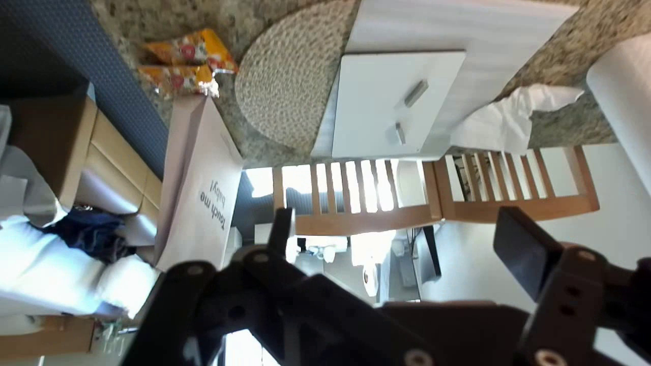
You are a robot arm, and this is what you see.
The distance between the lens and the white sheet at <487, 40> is 0.6m.
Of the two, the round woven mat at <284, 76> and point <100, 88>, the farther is point <100, 88>.
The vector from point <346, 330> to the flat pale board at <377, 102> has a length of 0.6m.
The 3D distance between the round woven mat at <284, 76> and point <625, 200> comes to 1.2m.
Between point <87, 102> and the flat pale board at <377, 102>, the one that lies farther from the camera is point <87, 102>.
